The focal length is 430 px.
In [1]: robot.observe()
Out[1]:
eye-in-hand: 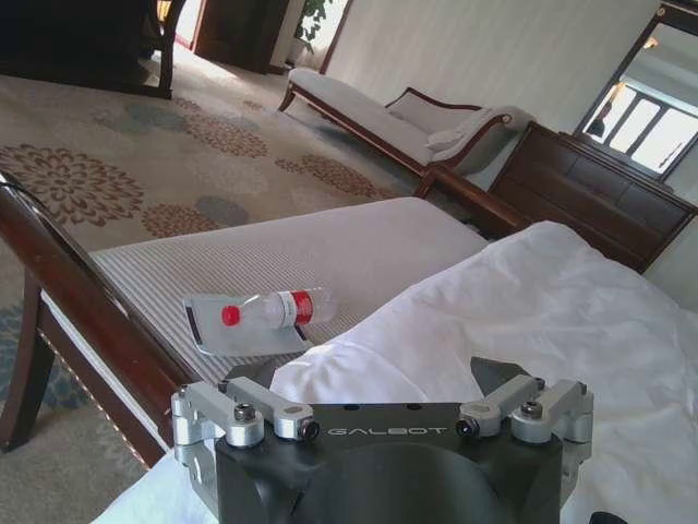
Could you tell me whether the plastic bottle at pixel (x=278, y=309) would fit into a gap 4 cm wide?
No
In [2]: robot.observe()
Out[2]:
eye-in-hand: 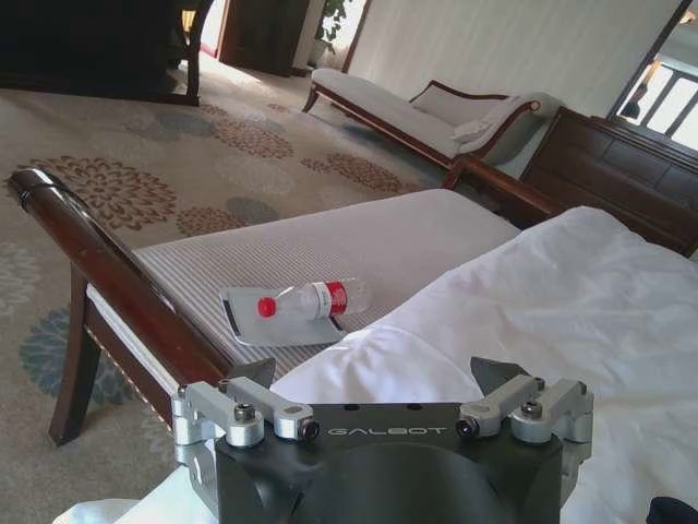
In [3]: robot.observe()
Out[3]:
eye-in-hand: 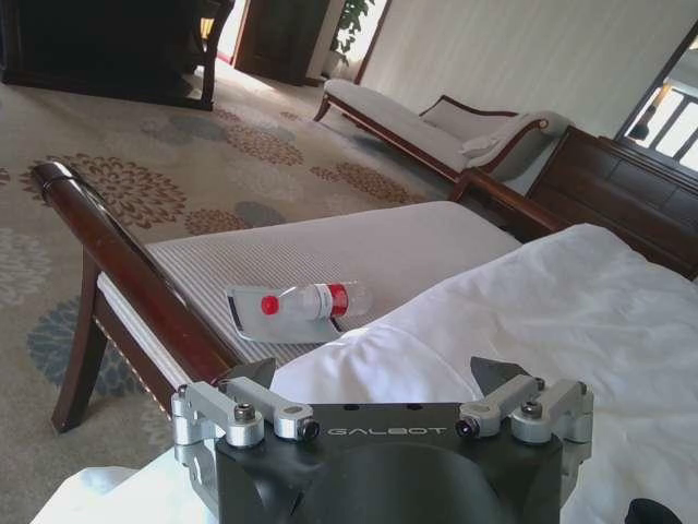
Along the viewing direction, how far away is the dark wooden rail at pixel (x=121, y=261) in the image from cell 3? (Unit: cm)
51.0 cm or so.
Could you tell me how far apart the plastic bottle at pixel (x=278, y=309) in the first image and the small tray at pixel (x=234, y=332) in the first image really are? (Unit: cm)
About 7.9 cm, straight-line.
